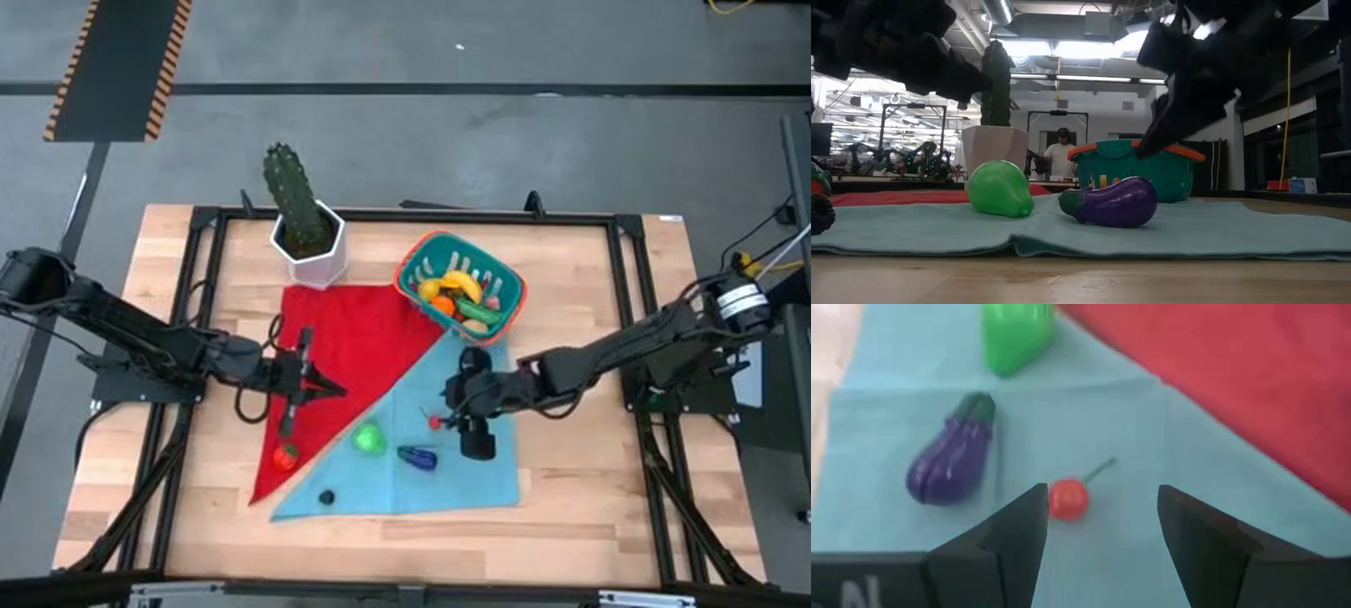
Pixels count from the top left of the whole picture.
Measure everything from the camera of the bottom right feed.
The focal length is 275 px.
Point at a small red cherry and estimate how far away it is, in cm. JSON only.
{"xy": [1068, 499], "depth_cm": 15.0}
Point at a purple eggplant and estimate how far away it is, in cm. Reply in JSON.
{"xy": [953, 452], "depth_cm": 14.9}
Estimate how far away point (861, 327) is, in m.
0.220
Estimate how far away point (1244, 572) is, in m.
0.062
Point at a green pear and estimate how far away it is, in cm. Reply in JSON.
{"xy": [1016, 333], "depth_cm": 18.0}
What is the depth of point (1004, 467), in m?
0.177
